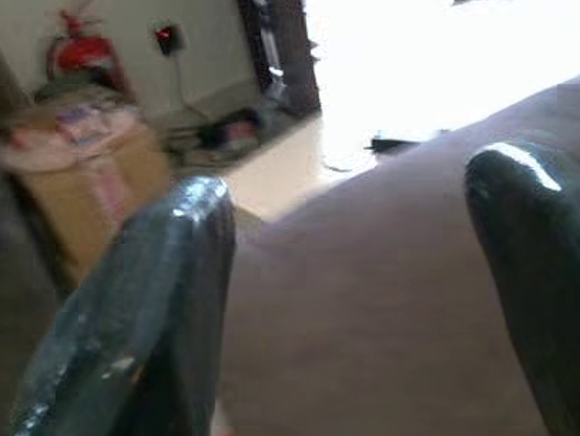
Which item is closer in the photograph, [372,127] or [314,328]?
[314,328]

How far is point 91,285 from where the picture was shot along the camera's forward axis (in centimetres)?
6.6

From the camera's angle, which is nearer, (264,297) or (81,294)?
(81,294)

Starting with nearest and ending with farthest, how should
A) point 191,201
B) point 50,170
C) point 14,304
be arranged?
1. point 191,201
2. point 14,304
3. point 50,170

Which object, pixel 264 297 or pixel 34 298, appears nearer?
pixel 264 297

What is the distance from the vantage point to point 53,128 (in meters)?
1.084

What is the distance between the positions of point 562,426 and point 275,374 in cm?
32.1

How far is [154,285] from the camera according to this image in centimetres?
6.3

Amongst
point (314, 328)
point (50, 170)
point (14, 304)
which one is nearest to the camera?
point (314, 328)

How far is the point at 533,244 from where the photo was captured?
0.076 metres

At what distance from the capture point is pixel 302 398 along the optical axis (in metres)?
0.371

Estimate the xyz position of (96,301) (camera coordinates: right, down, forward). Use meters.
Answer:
(-0.021, 0.009, 0.063)

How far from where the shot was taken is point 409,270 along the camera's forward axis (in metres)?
0.407

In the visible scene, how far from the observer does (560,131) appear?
504 millimetres

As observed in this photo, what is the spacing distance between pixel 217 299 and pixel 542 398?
0.049 metres

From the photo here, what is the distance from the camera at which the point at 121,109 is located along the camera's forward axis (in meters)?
1.083

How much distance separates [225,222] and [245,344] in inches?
12.57

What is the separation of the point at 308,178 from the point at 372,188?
0.454 meters

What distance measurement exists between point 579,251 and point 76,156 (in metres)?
1.008

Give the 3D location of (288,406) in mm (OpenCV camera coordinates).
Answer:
(-1, 123, 374)

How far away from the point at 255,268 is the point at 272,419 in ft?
0.370

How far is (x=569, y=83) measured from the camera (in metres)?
0.583

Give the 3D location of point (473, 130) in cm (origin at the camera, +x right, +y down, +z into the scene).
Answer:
(17.3, -8.3, 53.5)
